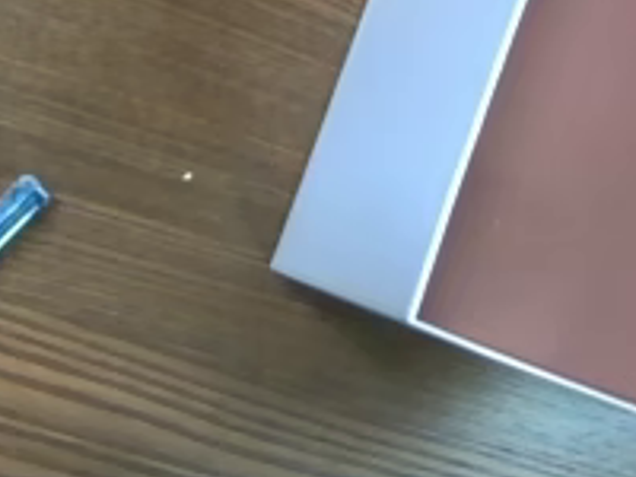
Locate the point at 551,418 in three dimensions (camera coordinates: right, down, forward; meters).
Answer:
(0.084, 0.066, 0.387)

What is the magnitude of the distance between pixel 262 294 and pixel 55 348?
2.71 inches

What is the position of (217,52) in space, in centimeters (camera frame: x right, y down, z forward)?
(-3.2, -5.8, 32.2)

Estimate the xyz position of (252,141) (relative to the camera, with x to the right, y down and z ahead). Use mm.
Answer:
(-22, -31, 330)

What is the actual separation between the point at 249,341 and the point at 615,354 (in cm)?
14.5

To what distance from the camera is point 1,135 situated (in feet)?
0.978

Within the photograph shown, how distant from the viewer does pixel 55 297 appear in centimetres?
31.0

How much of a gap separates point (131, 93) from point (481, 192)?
0.418 ft

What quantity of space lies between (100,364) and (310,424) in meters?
0.075

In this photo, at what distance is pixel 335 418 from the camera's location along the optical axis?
1.155 ft

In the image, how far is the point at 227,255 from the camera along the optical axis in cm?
33.0

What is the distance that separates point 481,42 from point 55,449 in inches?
6.89

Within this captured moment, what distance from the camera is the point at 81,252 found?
311mm

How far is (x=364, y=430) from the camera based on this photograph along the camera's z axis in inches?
14.05

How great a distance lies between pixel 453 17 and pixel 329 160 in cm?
6.1

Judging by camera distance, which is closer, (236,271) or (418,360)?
(236,271)

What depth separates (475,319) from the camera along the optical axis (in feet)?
1.208

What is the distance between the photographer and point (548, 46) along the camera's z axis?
36.9 centimetres

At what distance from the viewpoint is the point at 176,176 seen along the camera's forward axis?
0.321m
